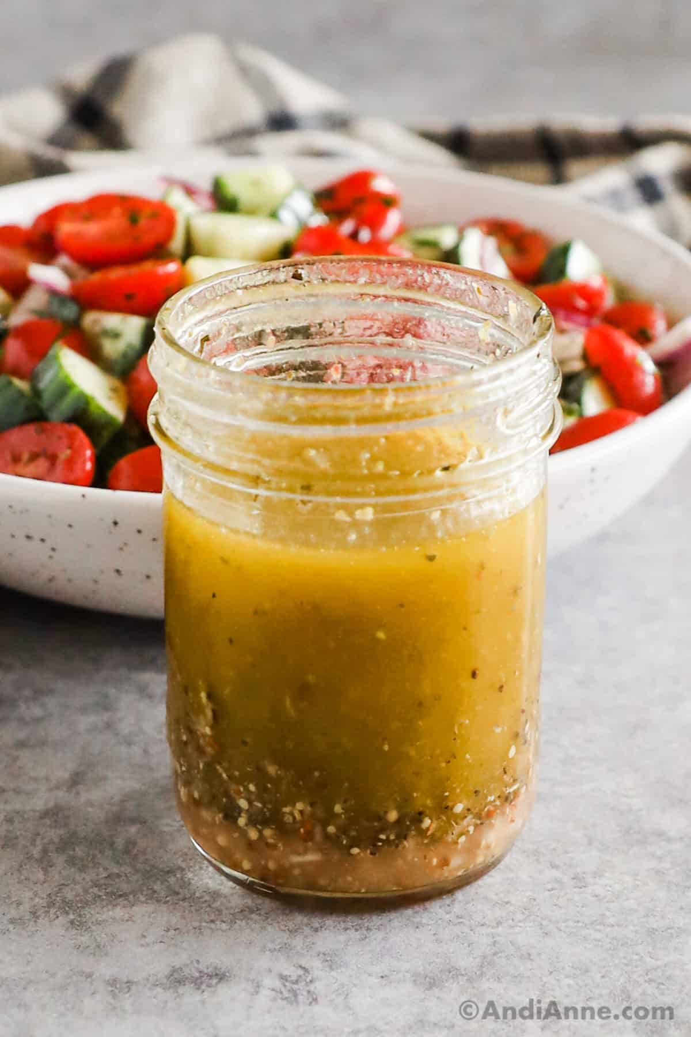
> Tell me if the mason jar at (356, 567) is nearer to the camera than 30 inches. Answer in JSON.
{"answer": true}
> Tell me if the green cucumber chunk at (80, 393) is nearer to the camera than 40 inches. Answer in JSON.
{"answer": true}
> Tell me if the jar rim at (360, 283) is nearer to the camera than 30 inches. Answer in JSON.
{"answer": true}
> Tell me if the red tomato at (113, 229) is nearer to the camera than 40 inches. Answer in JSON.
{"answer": true}
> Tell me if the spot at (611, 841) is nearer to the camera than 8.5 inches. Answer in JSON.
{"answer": false}
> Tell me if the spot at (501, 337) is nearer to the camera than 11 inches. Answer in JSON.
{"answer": false}
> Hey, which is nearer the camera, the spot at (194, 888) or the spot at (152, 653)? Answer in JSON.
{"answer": "spot at (194, 888)"}
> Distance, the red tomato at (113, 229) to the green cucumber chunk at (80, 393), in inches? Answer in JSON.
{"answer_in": 3.0}
